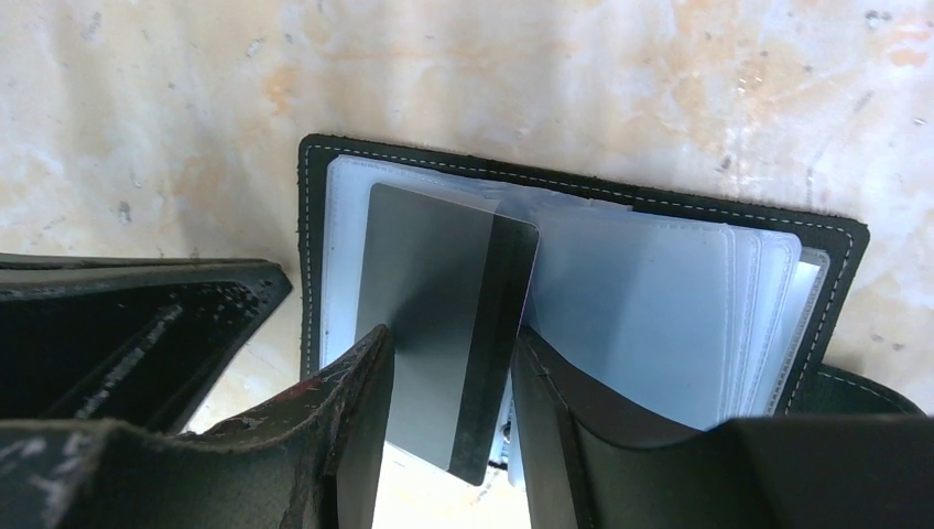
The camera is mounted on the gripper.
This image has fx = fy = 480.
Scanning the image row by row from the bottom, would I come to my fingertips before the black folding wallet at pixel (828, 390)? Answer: no
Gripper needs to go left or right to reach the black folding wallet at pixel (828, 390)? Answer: right
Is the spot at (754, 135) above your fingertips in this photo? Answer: yes
